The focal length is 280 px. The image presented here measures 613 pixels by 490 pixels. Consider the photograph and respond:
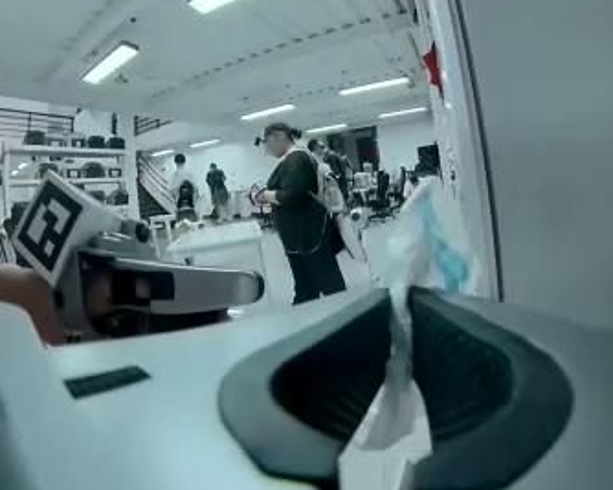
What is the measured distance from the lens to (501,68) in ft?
1.194

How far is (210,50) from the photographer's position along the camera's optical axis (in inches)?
121.08

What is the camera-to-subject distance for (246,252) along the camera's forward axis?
2010mm

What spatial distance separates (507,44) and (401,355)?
23.04 inches

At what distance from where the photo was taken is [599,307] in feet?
1.318

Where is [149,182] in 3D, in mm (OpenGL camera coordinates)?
(-2664, 883, -4650)

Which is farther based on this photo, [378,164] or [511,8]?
[378,164]

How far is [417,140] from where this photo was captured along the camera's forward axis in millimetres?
3414

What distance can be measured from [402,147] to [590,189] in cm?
349.8

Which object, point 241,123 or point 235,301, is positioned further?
point 241,123

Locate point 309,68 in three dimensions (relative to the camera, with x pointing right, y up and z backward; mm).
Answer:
(-89, 2329, -3323)

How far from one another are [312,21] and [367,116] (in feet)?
4.927

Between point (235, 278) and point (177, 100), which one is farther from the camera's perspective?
point (177, 100)

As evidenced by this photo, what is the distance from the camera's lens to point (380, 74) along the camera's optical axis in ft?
10.451

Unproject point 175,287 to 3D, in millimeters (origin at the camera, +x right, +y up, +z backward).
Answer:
(-87, -30, -196)

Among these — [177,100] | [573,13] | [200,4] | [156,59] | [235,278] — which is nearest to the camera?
[235,278]

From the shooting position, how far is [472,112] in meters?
0.421

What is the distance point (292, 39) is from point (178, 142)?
98.01 inches

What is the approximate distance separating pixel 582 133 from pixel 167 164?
5174 mm

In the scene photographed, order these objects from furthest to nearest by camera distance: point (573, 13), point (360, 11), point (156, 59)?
point (156, 59) → point (360, 11) → point (573, 13)

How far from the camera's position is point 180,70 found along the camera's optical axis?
361.0 cm

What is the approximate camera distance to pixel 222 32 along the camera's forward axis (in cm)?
265.0

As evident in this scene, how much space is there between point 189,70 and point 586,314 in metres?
4.786
